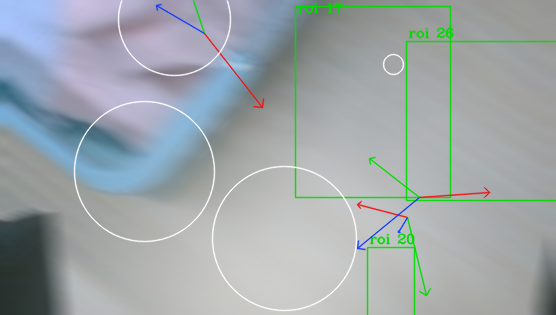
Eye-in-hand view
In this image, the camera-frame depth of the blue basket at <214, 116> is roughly 17 cm.
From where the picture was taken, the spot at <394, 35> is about 27 cm away.
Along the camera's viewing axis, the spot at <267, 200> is 24 cm out.
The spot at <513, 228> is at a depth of 25 cm.
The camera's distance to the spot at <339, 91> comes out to 26 cm.
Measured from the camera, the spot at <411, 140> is 25 cm away.
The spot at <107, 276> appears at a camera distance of 23 cm.
